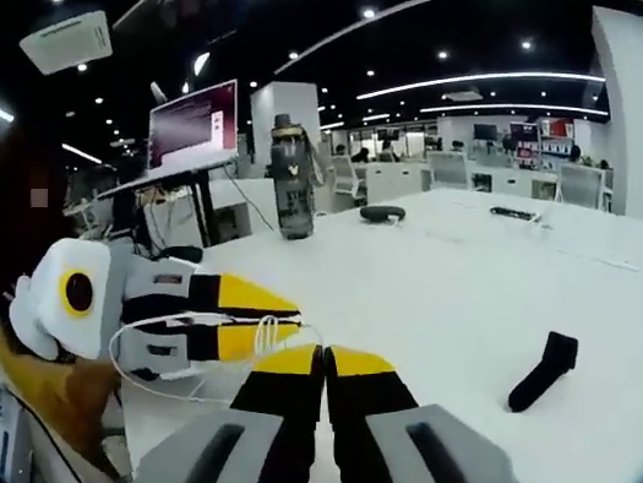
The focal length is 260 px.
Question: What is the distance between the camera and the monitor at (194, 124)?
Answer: Around 67 cm.

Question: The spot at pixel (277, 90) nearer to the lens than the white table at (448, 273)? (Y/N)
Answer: N.

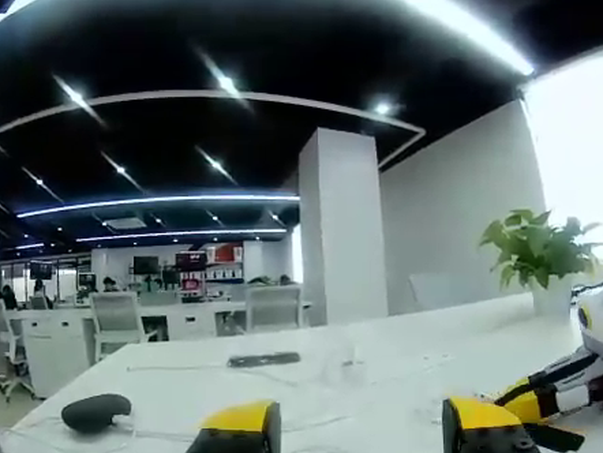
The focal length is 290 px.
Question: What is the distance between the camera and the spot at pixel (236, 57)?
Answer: Around 225 cm.

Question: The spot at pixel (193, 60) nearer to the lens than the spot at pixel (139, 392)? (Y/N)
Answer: N.

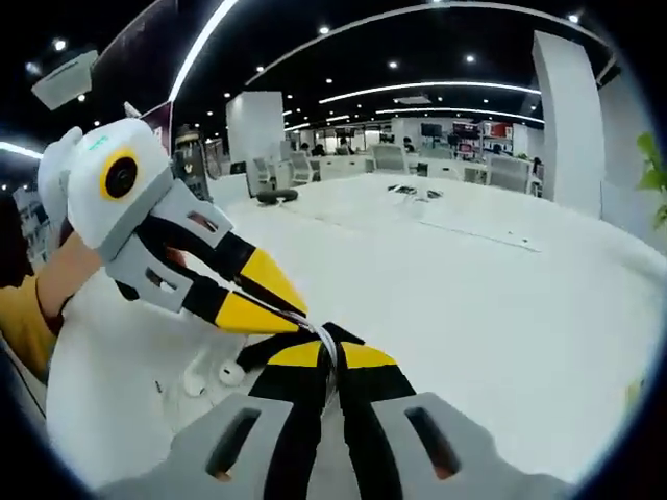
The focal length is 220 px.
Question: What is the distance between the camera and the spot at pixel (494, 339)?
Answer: Around 12 cm.

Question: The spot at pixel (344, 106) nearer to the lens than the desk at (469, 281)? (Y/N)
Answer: N.

